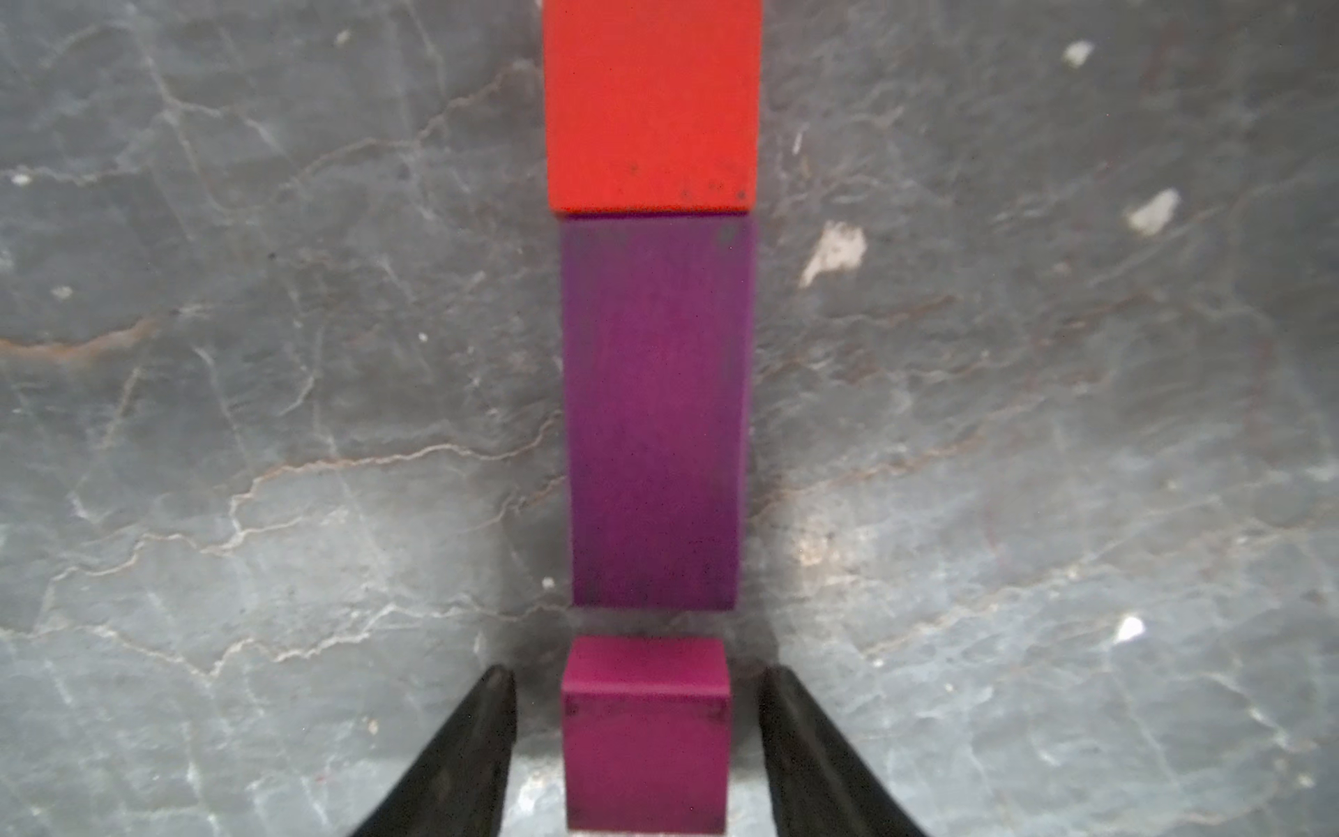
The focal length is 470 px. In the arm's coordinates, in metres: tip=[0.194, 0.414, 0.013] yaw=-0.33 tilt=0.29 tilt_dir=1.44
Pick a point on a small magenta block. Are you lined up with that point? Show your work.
Small magenta block: pixel (645, 732)
Spot straight below the gripper: (652, 687)
Gap right in the picture ≈ 0.000 m
Gap up in the picture ≈ 0.003 m
Picture right, in the arm's axes = (cos(yaw), sin(yaw)) = (cos(-0.33), sin(-0.33)) = (0.946, -0.324)
Picture up, in the arm's axes = (-sin(yaw), cos(yaw)) = (0.324, 0.946)
Move = gap right × picture right + gap up × picture up = 0.000 × (0.946, -0.324) + 0.003 × (0.324, 0.946) = (0.001, 0.003) m
Target = tip + move = (0.194, 0.414) + (0.001, 0.003) = (0.195, 0.417) m
Length of the move = √(0.001² + 0.003²) = 0.003 m
Lined up (within 0.02 m)? 0.003 < 0.02, so yes
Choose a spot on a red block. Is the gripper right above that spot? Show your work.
Red block: pixel (651, 100)
Spot straight below the gripper: (652, 687)
Gap right in the picture ≈ 0.000 m
Gap up in the picture ≈ 0.095 m
Picture right, in the arm's axes = (cos(yaw), sin(yaw)) = (cos(-0.33), sin(-0.33)) = (0.946, -0.324)
Picture up, in the arm's axes = (-sin(yaw), cos(yaw)) = (0.324, 0.946)
Move = gap right × picture right + gap up × picture up = 0.000 × (0.946, -0.324) + 0.095 × (0.324, 0.946) = (0.031, 0.090) m
Target = tip + move = (0.194, 0.414) + (0.031, 0.090) = (0.225, 0.504) m
Length of the move = √(0.031² + 0.090²) = 0.095 m
Lined up (within 0.02 m)? 0.095 ≥ 0.02, so no
